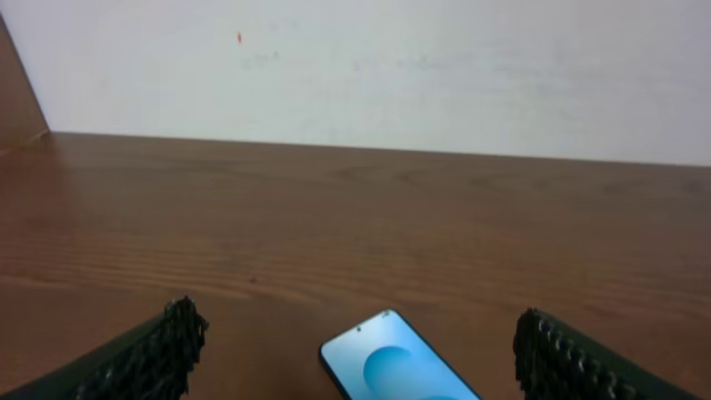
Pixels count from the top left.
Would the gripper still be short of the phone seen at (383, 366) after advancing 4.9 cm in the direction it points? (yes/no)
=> yes
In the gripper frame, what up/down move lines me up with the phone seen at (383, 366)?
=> 14.8 cm down
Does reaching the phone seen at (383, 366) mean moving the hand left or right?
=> right
